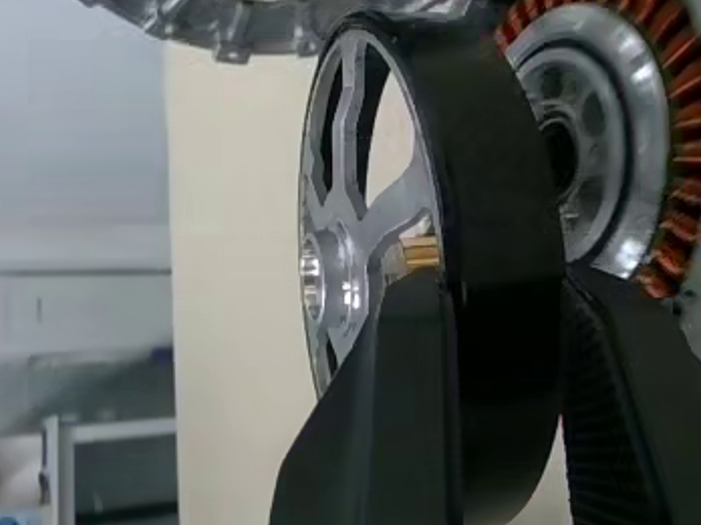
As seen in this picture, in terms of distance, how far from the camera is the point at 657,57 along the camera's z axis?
128 millimetres

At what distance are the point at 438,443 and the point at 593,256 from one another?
0.09 metres

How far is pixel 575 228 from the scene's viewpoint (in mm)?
146

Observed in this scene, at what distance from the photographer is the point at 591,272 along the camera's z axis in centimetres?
9.0

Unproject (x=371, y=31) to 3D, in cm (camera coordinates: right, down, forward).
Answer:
(0.3, -3.4, 11.5)

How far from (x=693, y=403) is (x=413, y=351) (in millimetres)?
25

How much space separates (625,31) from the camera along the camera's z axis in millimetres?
133

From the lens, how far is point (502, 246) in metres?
0.09

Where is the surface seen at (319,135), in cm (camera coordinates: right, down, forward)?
(-0.6, -2.5, 15.9)

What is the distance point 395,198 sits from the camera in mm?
133

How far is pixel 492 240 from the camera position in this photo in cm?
8.5

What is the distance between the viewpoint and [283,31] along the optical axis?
6.98 inches

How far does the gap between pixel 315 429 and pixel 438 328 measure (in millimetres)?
15

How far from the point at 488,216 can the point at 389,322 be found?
0.056 feet

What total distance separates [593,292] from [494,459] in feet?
0.08

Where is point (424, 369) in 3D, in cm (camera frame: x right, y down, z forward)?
(0.7, 1.0, 7.2)

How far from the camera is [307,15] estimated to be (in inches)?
6.89

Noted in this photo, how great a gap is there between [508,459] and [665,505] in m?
0.03
